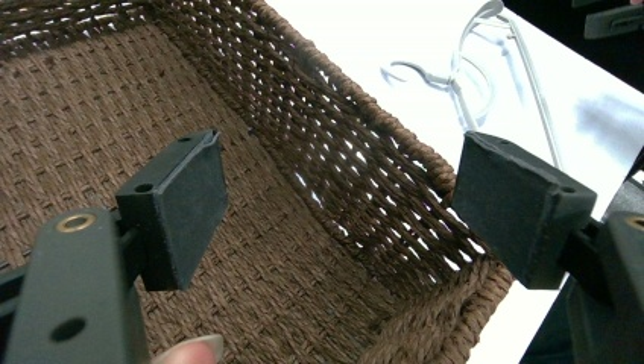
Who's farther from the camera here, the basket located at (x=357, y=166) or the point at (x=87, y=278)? The basket located at (x=357, y=166) is deeper.
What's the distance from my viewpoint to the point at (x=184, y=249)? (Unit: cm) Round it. Roughly 8 centimeters.
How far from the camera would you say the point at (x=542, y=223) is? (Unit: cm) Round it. That's 8 centimeters.
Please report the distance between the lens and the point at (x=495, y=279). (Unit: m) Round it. Estimated at 0.13 meters.
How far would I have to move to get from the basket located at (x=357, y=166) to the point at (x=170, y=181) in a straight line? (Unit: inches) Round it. Roughly 5 inches.
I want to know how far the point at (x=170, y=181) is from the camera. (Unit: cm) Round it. The camera is 8 centimeters from the point at (x=170, y=181).
